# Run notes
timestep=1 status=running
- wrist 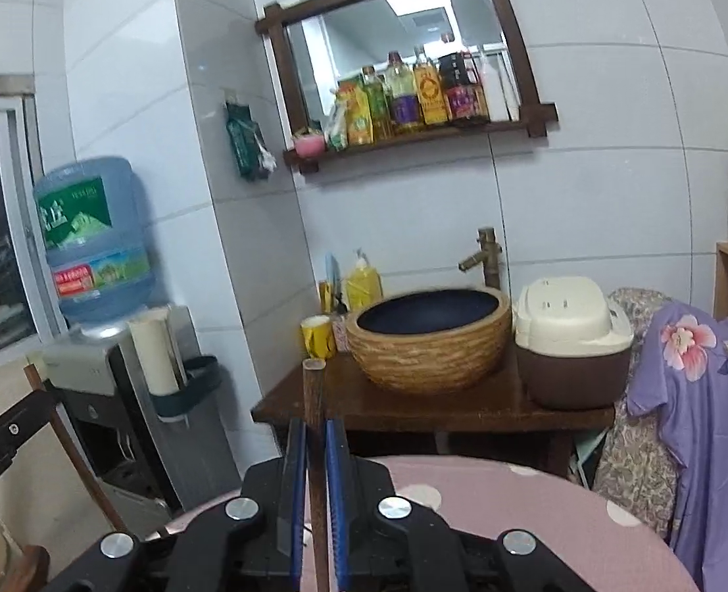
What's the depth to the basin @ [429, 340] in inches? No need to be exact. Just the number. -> 29
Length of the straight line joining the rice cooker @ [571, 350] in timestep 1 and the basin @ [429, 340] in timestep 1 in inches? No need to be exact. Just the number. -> 10
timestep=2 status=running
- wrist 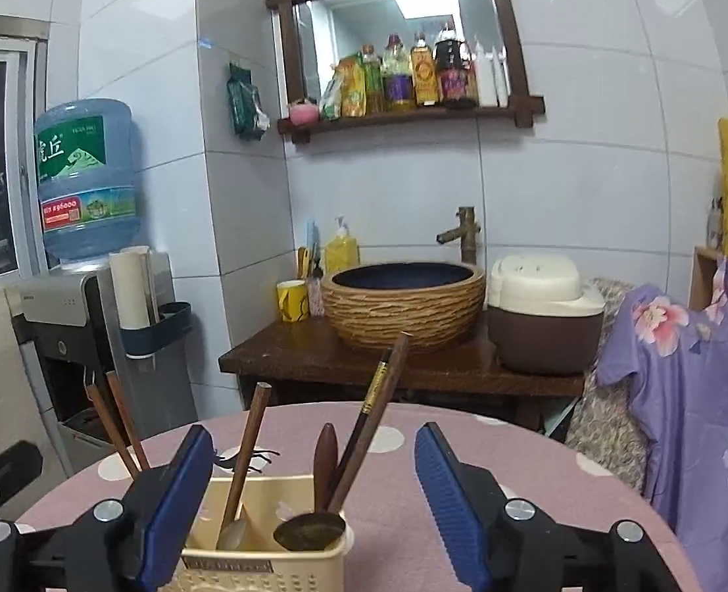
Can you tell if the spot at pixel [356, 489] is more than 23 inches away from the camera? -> No.
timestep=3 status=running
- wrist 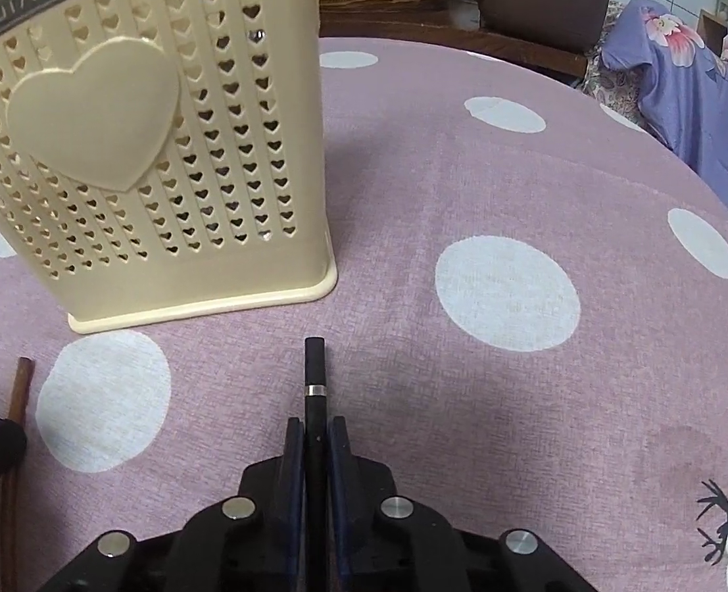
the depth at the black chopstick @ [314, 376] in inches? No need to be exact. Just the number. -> 5
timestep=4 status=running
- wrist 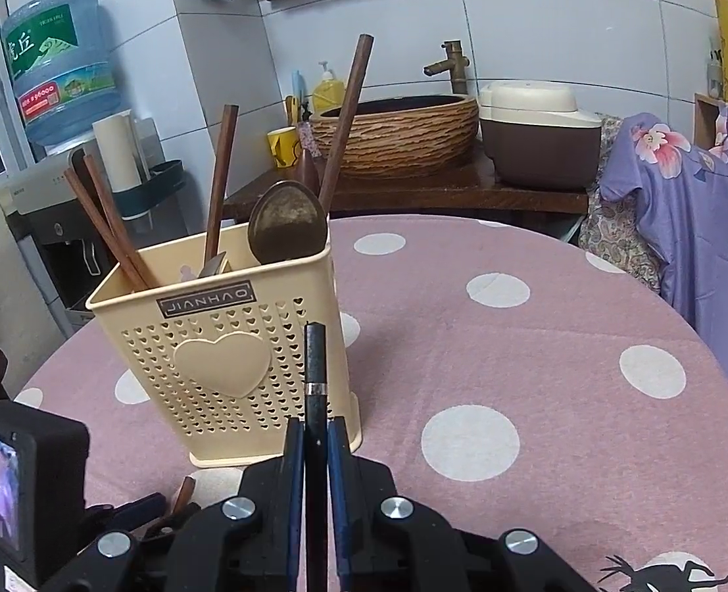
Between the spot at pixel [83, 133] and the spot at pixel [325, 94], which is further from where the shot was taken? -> spot at pixel [325, 94]
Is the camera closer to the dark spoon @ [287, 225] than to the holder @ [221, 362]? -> Yes.
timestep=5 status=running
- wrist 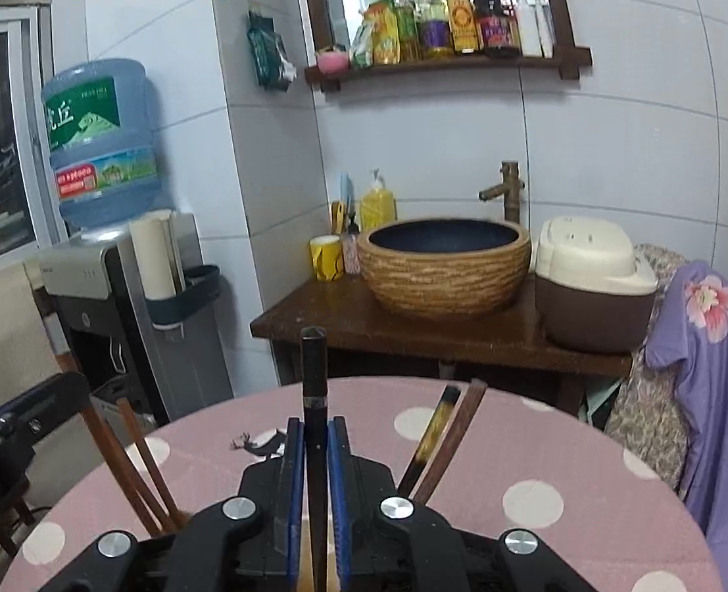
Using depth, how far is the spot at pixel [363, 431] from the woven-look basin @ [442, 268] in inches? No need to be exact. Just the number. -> 13
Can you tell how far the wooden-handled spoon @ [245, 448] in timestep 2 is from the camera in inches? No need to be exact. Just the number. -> 8
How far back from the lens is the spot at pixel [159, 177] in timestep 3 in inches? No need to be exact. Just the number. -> 4
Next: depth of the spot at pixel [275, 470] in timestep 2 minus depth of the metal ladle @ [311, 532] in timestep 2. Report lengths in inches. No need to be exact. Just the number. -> 11
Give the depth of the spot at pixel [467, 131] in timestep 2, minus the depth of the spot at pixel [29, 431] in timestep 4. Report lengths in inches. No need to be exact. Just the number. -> 37
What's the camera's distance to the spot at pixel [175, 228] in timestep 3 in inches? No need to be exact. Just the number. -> 5
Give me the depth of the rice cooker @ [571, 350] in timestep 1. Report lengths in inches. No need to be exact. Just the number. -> 24
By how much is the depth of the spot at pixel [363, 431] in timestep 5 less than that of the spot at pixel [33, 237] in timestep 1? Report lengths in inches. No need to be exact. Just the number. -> 12
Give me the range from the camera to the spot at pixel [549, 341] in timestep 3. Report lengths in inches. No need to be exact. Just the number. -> 6
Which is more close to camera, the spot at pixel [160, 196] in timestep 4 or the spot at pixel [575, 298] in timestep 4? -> spot at pixel [575, 298] in timestep 4
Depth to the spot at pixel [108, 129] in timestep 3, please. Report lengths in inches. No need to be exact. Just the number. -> 4
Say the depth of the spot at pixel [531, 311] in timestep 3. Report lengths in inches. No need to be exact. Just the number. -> 7
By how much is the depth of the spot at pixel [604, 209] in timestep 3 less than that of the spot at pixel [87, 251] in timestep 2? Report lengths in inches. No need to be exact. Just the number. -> 22
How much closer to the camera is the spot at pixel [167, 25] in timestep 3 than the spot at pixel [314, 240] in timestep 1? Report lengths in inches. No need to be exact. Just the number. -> 45
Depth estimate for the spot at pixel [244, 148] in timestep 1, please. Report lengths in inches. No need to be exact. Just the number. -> 35
